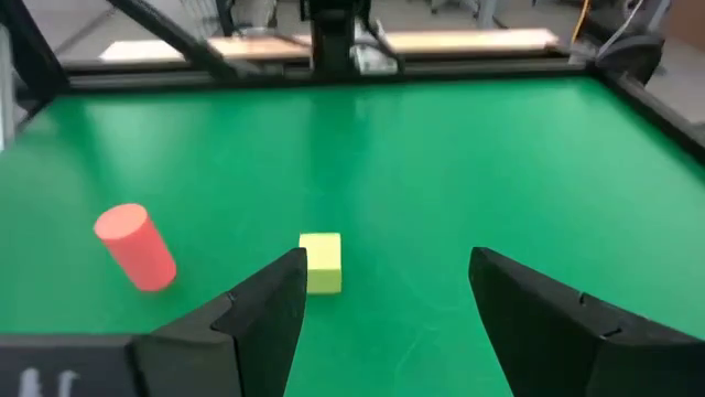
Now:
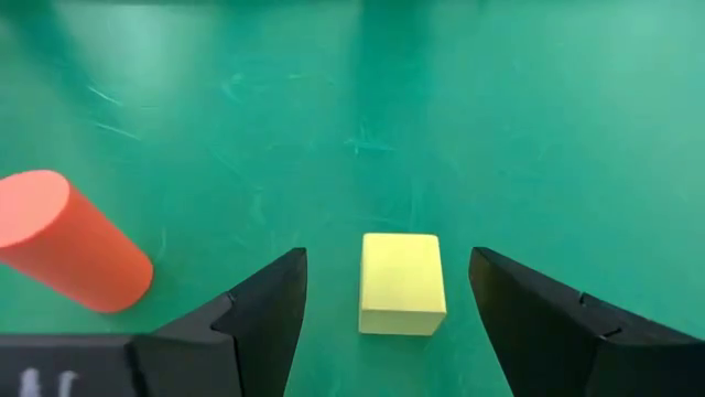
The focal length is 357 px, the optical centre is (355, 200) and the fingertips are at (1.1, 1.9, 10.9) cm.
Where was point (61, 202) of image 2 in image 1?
[141, 221]
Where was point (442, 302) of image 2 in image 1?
[339, 264]
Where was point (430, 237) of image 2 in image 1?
[335, 234]
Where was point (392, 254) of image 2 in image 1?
[314, 243]
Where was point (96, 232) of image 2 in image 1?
[152, 239]
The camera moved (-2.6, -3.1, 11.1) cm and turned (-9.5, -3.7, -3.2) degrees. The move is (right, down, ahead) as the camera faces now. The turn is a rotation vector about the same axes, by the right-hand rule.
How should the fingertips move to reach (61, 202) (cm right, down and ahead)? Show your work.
Same point in image 1: (141, 221)
Lens distortion: small
Without the rotation = (141, 221) rotated by (9.5, 3.7, 3.2) degrees = (171, 151)
Disparity in x = 171 - 61 = 110 px
Pixels from centre = 171 - 355 = -184 px
Depth = (focal length × move right - pixels from centre × move ahead) / disparity = (357 × (-2.6) - (-184) × 11.1) / 110 = (-928.2 - (-2042.4)) / 110 = 1114.2 / 110 = 10.1 cm
Right of the camera ≈ -8.5 cm
Down from the camera ≈ 0.1 cm
Offset = (right, down, depth) - fingertips = (-8.5, 0.1, 10.1) - (1.1, 1.9, 10.9) = (-9.6, -1.8, -0.8) cm
Between the fingers? no
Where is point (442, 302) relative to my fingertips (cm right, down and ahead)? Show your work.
Same point in image 1: (339, 264)
Lens distortion: small
Without the rotation = (339, 264) rotated by (9.5, 3.7, 3.2) degrees = (360, 204)
Disparity in y = 204 - 302 = -98 px
Pixels from centre = 204 - 200 = 4 px
Depth = (focal length × move down - pixels from centre × move ahead) / disparity = (357 × (-3.1) - 4 × 11.1) / (-98) = (-1106.7 - 44.4) / (-98) = -1151.1 / (-98) = 11.7 cm
Right of the camera = (x - centre x) × depth / focal length = (442 - 355) × 11.7 / 357 = 2.9 cm
Down from the camera = (y - centre y) × depth / focal length = (302 - 200) × 11.7 / 357 = 3.3 cm
Offset = (right, down, depth) - fingertips = (2.9, 3.3, 11.7) - (1.1, 1.9, 10.9) = (1.8, 1.4, 0.8) cm
Between the fingers? maybe
